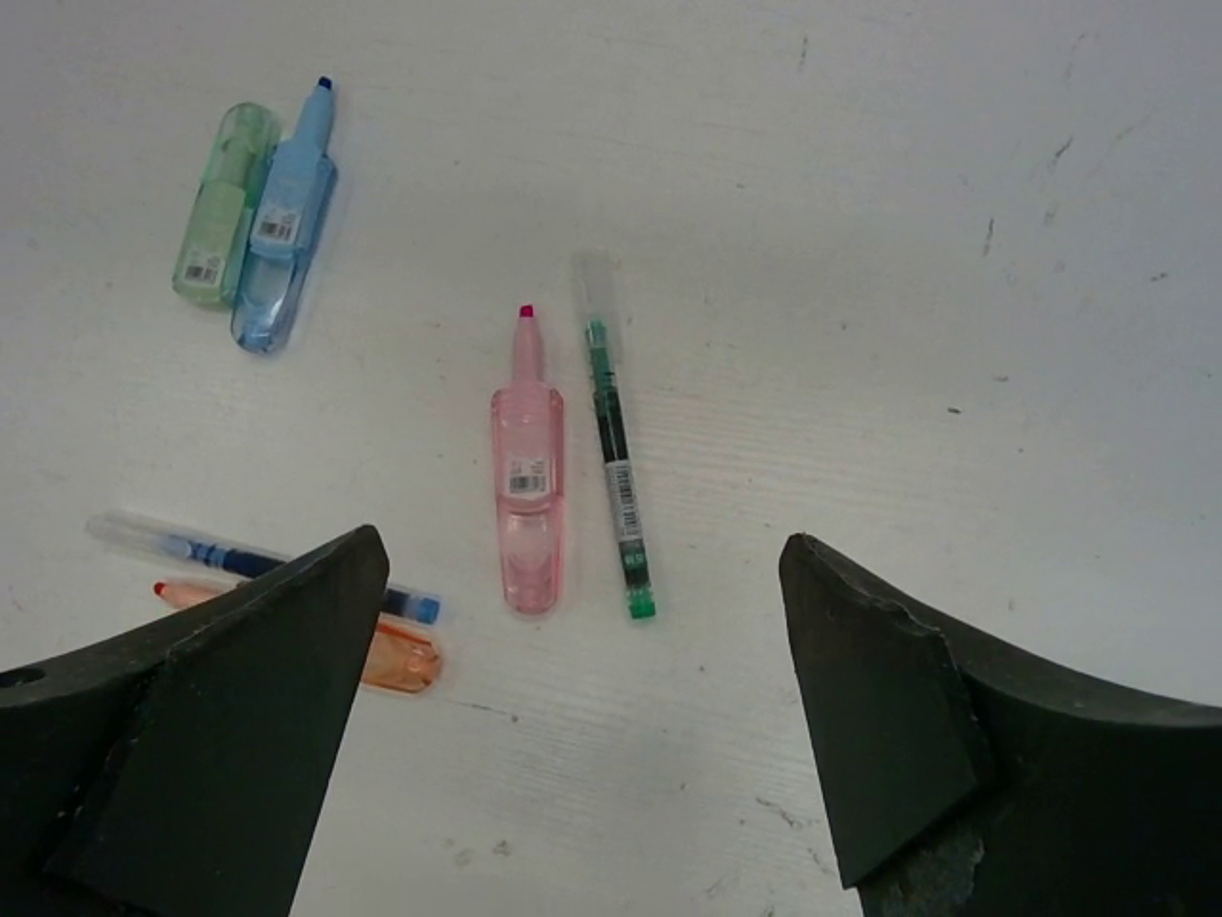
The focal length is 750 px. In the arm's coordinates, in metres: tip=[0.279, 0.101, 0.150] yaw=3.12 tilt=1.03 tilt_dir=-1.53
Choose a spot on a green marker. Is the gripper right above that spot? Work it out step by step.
Green marker: at (596, 266)
Spot straight below the gripper: (627, 561)
Error right in the image ≈ -0.012 m
Error up in the image ≈ 0.115 m
Image right, in the arm's axes = (cos(yaw), sin(yaw)) = (cos(3.12), sin(3.12)) = (-1.000, 0.022)
Image up, in the arm's axes = (-sin(yaw), cos(yaw)) = (-0.022, -1.000)
Move = error right × image right + error up × image up = -0.012 × (-1.000, 0.022) + 0.115 × (-0.022, -1.000) = (0.009, -0.115) m
New position = tip + move = (0.279, 0.101) + (0.009, -0.115) = (0.288, -0.014) m
Length of the move = √(0.009² + (-0.115)²) = 0.115 m
Lined up (within 0.02 m)? 0.115 ≥ 0.02, so no
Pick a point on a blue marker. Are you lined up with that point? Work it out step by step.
Blue marker: at (291, 214)
Spot straight below the gripper: (627, 561)
Error right in the image ≈ -0.133 m
Error up in the image ≈ 0.134 m
Image right, in the arm's axes = (cos(yaw), sin(yaw)) = (cos(3.12), sin(3.12)) = (-1.000, 0.022)
Image up, in the arm's axes = (-sin(yaw), cos(yaw)) = (-0.022, -1.000)
Move = error right × image right + error up × image up = -0.133 × (-1.000, 0.022) + 0.134 × (-0.022, -1.000) = (0.130, -0.137) m
New position = tip + move = (0.279, 0.101) + (0.130, -0.137) = (0.409, -0.036) m
Length of the move = √(0.130² + (-0.137)²) = 0.189 m
Lined up (within 0.02 m)? 0.189 ≥ 0.02, so no
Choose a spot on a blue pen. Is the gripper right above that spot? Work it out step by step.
Blue pen: at (146, 535)
Spot straight below the gripper: (627, 561)
Error right in the image ≈ -0.195 m
Error up in the image ≈ 0.008 m
Image right, in the arm's axes = (cos(yaw), sin(yaw)) = (cos(3.12), sin(3.12)) = (-1.000, 0.022)
Image up, in the arm's axes = (-sin(yaw), cos(yaw)) = (-0.022, -1.000)
Move = error right × image right + error up × image up = -0.195 × (-1.000, 0.022) + 0.008 × (-0.022, -1.000) = (0.195, -0.012) m
New position = tip + move = (0.279, 0.101) + (0.195, -0.012) = (0.474, 0.089) m
Length of the move = √(0.195² + (-0.012)²) = 0.195 m
Lined up (within 0.02 m)? 0.195 ≥ 0.02, so no
